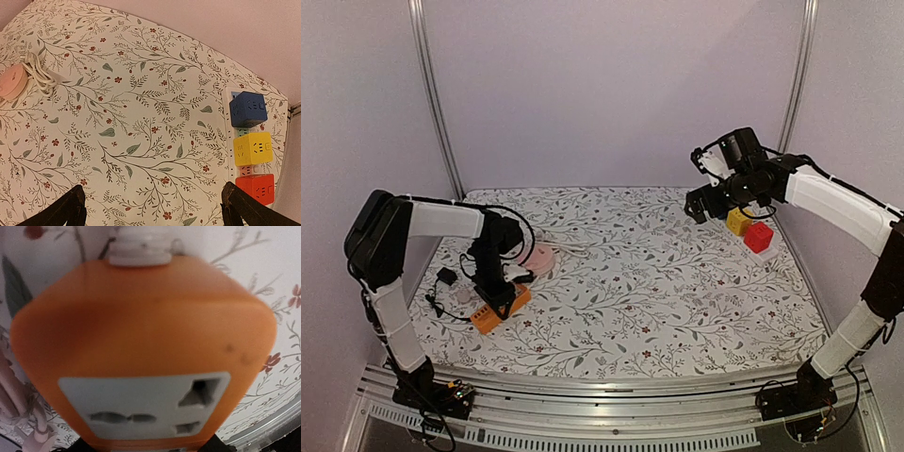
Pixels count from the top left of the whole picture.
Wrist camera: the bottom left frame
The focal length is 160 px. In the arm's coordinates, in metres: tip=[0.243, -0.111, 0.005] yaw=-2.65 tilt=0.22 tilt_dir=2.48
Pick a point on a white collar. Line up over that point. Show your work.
White collar: pixel (140, 250)
Spot straight below the gripper: (149, 413)
Error right in the image ≈ -0.002 m
Error up in the image ≈ 0.093 m
Image right, in the arm's axes = (cos(yaw), sin(yaw)) = (cos(-2.65), sin(-2.65)) = (-0.882, -0.472)
Image up, in the arm's axes = (-sin(yaw), cos(yaw)) = (0.472, -0.882)
Move = error right × image right + error up × image up = -0.002 × (-0.882, -0.472) + 0.093 × (0.472, -0.882) = (0.046, -0.081) m
New position = tip + move = (0.243, -0.111) + (0.046, -0.081) = (0.289, -0.192) m
Length of the move = √(0.046² + (-0.081)²) = 0.093 m
Lined up to begin with (within 0.02 m)? 0.093 ≥ 0.02, so no
